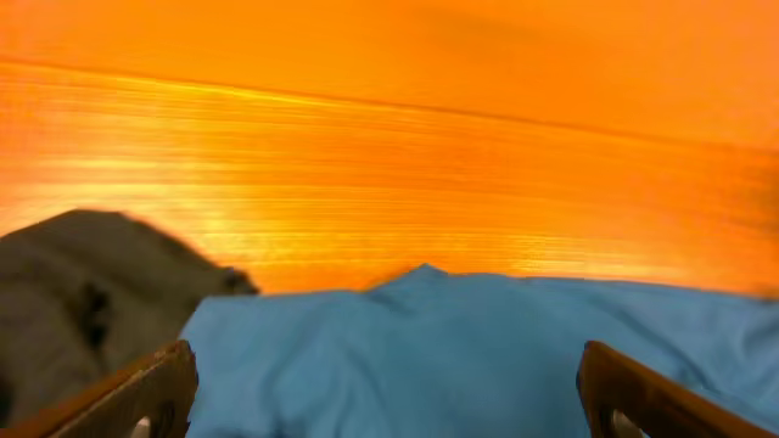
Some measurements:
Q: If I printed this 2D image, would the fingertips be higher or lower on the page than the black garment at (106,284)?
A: lower
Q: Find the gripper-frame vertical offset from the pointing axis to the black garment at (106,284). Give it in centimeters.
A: 9.8 centimeters down
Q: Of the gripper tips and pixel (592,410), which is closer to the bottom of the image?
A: pixel (592,410)
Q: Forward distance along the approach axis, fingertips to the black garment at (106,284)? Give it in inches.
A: 6.6 inches
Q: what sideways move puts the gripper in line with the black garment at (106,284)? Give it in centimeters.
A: 20.9 centimeters to the left
